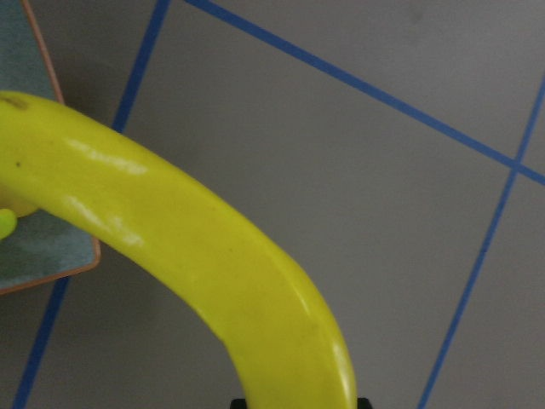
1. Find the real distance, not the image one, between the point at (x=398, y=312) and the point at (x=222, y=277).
14 inches
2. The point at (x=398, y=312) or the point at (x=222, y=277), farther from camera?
the point at (x=398, y=312)
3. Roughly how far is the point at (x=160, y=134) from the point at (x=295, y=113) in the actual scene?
5 inches
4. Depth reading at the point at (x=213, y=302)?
5 inches
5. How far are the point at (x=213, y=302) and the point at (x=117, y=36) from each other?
11 inches
